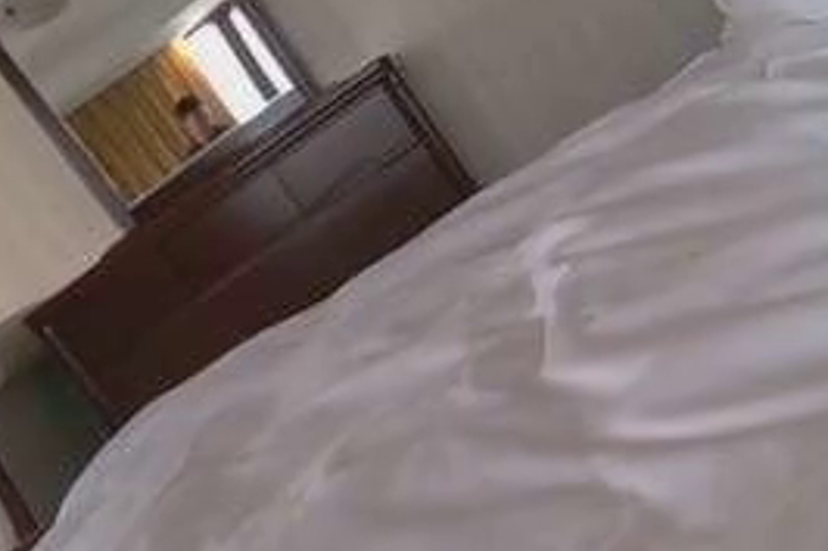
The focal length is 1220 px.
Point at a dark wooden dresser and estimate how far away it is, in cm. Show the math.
Position in the image: (253, 238)
Endpoints: (60, 357), (430, 127)
Size in the image = √((430 - 60)² + (357 - 127)²) = 436 px
Actual size ≈ 114.4 cm
Depth = focal length · actual size / size in the image = 1220 · 114.4 / 436 = 320.1 cm
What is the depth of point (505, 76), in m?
3.462
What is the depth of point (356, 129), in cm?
305.7
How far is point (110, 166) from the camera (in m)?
3.475
